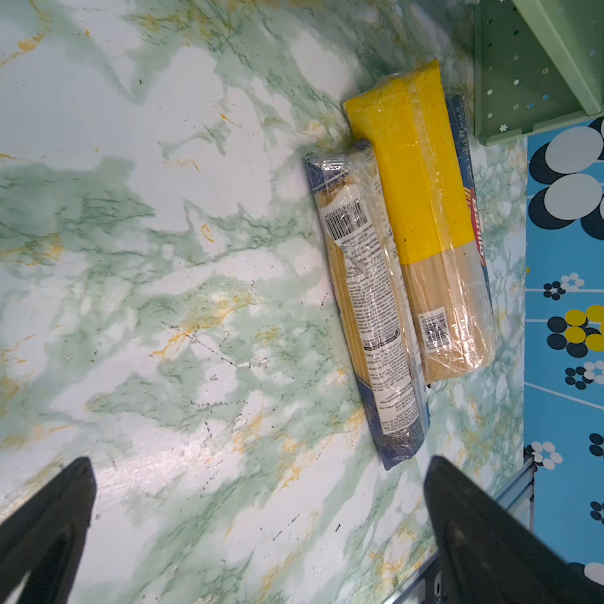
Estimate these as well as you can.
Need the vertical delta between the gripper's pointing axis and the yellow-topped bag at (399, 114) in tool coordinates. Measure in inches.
3.0 up
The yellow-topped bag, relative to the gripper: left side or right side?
right
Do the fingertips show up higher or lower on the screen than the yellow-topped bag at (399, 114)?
lower
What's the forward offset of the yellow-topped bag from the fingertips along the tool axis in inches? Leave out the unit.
9.6
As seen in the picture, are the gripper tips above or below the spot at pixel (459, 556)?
above
